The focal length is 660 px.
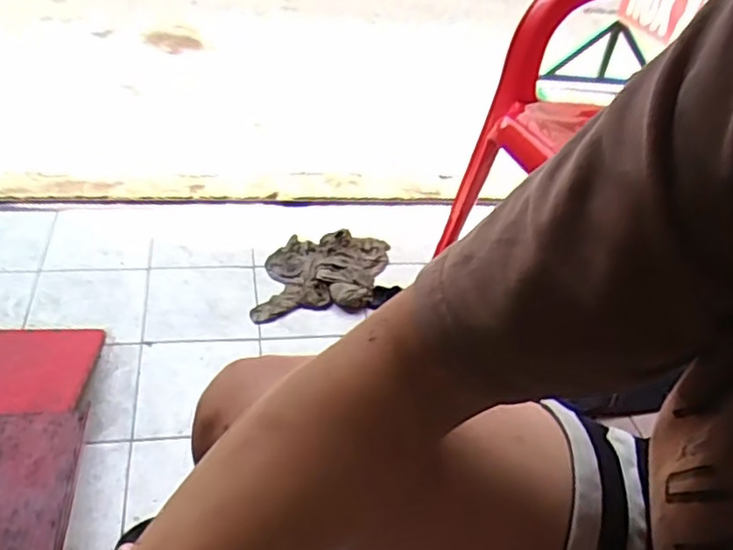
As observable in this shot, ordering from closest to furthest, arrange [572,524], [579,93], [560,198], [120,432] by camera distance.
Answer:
1. [560,198]
2. [572,524]
3. [120,432]
4. [579,93]

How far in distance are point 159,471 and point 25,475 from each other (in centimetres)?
40.5

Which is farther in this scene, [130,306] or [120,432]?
[130,306]

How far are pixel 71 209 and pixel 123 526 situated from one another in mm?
769

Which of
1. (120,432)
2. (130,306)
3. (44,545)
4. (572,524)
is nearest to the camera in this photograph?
(572,524)

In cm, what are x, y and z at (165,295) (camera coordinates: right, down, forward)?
(-37.3, 3.8, 119.2)

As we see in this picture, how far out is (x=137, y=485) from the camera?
0.895 m

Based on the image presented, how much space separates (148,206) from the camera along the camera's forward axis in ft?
4.755

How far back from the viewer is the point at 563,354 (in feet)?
0.907

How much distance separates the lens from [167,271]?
4.118ft

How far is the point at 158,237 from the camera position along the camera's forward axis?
1327 millimetres

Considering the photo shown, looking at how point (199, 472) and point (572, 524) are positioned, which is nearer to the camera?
point (199, 472)

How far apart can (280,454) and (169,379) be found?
2.579 ft

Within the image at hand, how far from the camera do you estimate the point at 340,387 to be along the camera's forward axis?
0.312m

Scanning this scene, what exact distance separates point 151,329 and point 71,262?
25.5 centimetres

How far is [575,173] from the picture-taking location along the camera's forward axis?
26.3 centimetres

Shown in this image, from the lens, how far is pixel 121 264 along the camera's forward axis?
1.254 m

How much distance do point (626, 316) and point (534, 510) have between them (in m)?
0.177

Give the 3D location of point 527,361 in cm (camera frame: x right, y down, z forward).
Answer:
(6.8, 3.7, 28.3)

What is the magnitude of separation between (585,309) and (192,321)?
974 mm

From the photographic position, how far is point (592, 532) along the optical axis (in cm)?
39.9

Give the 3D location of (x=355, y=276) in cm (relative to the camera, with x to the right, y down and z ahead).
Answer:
(-2.3, 0.3, 125.2)

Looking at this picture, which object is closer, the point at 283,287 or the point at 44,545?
the point at 44,545
